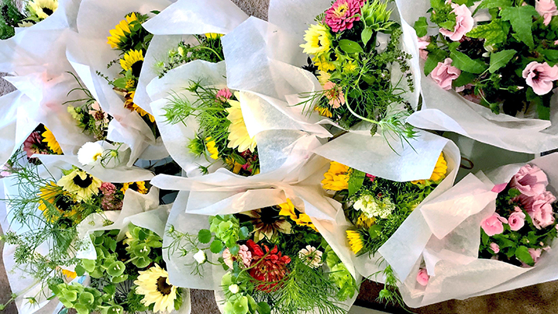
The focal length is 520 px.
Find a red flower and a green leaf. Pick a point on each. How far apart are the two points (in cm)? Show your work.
Red flower: at (267, 266), depth ≈ 97.6 cm
Green leaf: at (490, 32), depth ≈ 76.7 cm
Offset across the image ≈ 50.8 cm
Depth offset = 97.6 - 76.7 = 20.9 cm
Total distance = √(offset across the image² + depth offset²) = √(50.8² + 20.9²) = 54.9 cm
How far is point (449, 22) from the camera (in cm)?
76.8
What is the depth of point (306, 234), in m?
1.014
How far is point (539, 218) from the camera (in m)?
0.851
